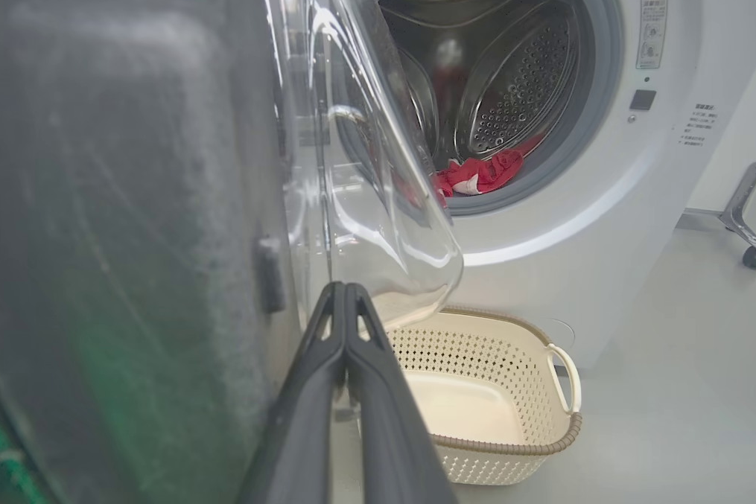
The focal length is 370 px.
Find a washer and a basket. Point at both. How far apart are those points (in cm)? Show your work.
Washer: at (594, 58), depth ≈ 38.9 cm
Basket: at (474, 356), depth ≈ 62.0 cm
Gap across the image ≈ 39.2 cm
Depth gap = 62.0 - 38.9 = 23.1 cm
Straight-line distance = sqrt(gap across the image^2 + depth gap^2) = sqrt(39.2^2 + 23.1^2) = 45.5 cm
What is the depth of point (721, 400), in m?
0.605
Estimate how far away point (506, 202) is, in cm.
50.7
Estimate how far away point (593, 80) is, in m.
0.402
